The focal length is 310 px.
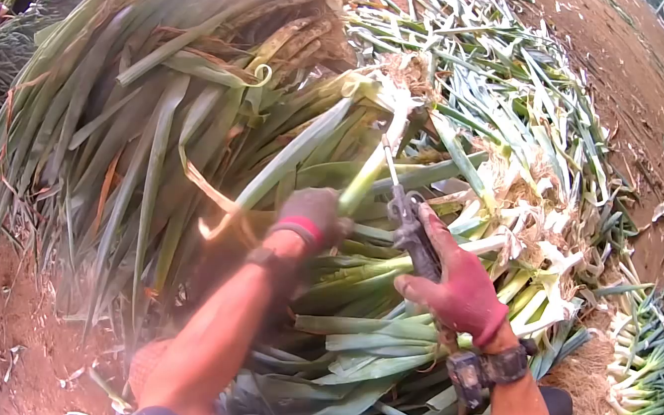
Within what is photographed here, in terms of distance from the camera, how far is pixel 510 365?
0.248 m

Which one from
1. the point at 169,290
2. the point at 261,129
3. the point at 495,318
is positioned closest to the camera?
the point at 495,318

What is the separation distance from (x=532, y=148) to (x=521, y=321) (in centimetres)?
41.1

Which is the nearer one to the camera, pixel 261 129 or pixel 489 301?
pixel 489 301

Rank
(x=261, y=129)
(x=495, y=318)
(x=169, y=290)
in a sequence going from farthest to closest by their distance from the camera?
(x=261, y=129) > (x=169, y=290) > (x=495, y=318)

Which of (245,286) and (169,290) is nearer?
(245,286)

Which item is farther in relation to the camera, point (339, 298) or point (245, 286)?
point (339, 298)

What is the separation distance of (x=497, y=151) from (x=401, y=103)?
0.244 metres

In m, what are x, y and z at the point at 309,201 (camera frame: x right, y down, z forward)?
(-0.029, -0.008, 0.386)

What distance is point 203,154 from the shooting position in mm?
405

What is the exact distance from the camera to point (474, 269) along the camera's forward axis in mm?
293

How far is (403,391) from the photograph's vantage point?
0.408 m

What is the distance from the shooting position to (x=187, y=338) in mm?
246

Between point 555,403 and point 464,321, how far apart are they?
1.275 ft

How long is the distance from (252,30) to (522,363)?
705 mm

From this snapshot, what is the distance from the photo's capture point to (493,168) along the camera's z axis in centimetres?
56.3

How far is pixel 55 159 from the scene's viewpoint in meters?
0.336

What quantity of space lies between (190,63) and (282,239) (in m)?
0.324

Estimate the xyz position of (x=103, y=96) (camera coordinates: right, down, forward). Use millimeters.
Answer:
(-360, -191, 367)

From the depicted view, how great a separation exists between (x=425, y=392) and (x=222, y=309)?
0.363 metres

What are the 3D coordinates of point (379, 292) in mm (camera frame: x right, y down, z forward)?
(78, 135, 470)

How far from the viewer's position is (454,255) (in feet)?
1.003

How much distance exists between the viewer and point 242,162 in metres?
0.514
